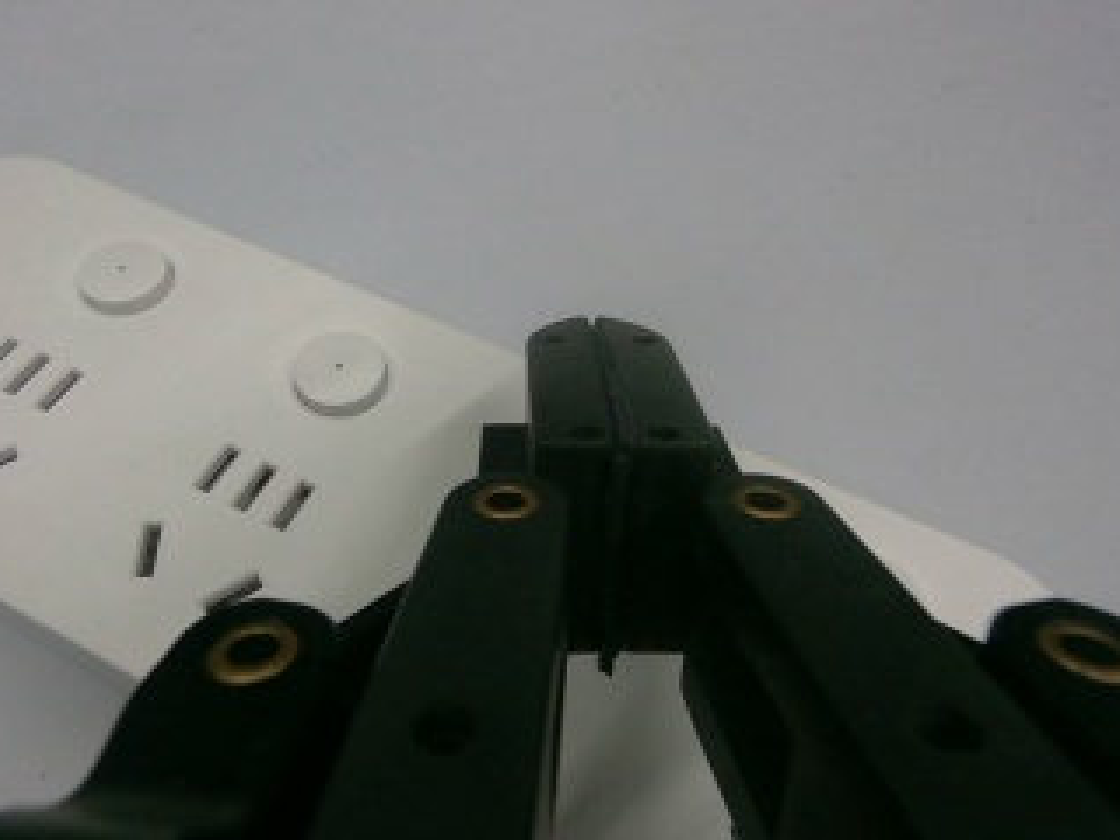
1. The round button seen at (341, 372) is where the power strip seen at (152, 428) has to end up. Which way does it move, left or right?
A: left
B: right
B
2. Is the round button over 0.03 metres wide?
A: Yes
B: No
B
